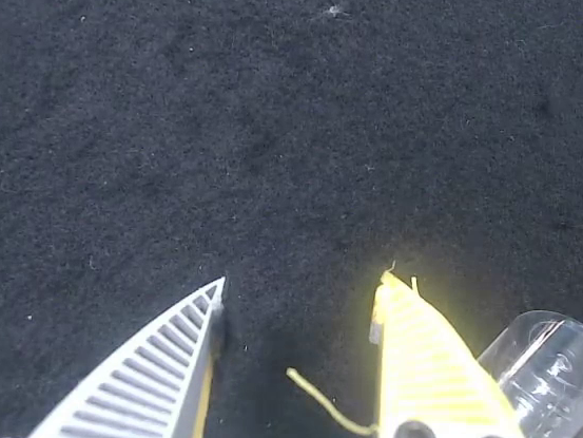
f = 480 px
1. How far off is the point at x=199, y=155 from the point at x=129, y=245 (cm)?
approximately 4.6 cm
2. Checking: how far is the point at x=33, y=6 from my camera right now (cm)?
approximately 20.2 cm
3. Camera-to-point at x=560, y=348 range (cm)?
approximately 15.6 cm
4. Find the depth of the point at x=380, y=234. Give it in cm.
approximately 19.4 cm
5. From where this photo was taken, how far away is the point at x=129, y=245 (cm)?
approximately 17.0 cm
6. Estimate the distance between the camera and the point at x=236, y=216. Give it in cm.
approximately 18.3 cm
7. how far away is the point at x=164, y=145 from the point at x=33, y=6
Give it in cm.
approximately 8.5 cm
